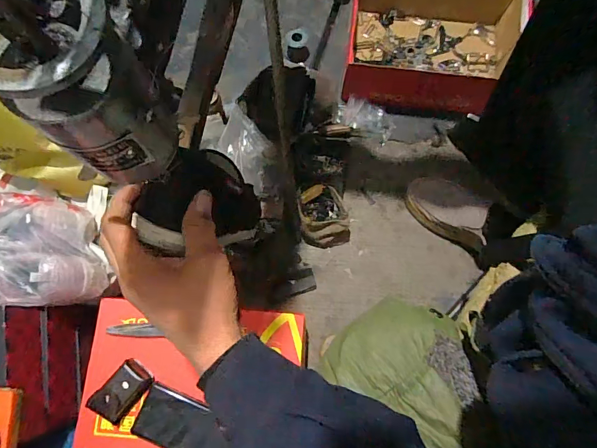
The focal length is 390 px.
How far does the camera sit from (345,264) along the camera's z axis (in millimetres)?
740

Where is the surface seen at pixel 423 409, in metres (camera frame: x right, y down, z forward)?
(0.107, 0.158, 0.332)

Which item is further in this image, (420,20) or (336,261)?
(420,20)

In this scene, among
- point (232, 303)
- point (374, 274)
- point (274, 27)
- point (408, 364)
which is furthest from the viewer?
point (374, 274)

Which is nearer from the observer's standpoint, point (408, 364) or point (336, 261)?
point (408, 364)

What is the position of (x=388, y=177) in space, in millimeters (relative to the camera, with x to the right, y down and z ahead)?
(181, -92, 788)

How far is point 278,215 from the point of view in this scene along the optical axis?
0.691 metres

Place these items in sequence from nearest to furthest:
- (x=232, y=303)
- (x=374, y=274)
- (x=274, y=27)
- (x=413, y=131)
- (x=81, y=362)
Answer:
(x=232, y=303) < (x=274, y=27) < (x=81, y=362) < (x=374, y=274) < (x=413, y=131)

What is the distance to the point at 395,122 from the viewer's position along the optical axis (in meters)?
0.808

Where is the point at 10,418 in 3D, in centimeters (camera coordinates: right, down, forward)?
(-32.3, 21.9, 42.9)

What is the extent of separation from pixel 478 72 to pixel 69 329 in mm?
891

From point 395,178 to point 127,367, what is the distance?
58.0 centimetres

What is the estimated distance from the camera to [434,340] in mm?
353

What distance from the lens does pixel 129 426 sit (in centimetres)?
54.7

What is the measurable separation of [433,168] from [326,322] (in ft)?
1.226

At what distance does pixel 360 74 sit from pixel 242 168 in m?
0.292

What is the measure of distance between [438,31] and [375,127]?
0.834ft

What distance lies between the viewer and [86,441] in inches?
21.08

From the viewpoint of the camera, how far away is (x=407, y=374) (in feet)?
1.127

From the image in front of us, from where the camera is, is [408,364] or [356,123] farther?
[356,123]

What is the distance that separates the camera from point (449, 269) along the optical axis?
744mm

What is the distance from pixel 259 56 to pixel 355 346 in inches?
26.66

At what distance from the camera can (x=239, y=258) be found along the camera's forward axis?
0.719 m
